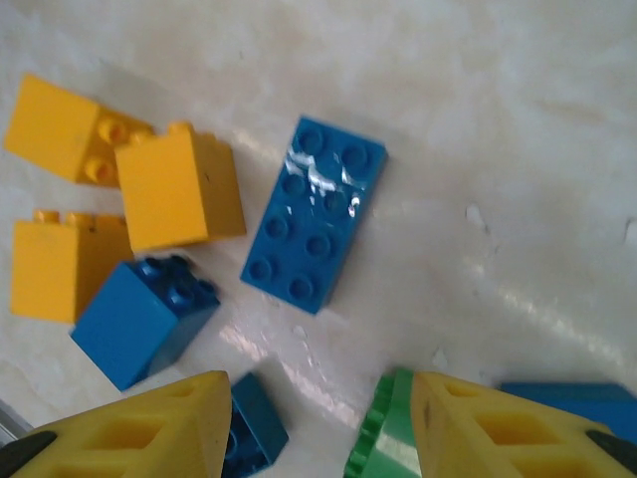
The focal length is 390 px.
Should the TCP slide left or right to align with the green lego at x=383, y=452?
right
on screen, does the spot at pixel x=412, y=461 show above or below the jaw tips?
below
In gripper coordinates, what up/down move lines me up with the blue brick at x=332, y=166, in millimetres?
up 38 millimetres
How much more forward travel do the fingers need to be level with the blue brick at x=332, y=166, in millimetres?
63 millimetres
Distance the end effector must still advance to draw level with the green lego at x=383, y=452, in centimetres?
1.3 centimetres
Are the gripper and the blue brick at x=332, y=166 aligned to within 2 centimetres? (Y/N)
N
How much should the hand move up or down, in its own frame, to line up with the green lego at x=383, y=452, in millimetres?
down 40 millimetres
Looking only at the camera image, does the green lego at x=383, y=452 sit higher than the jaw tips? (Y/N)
N
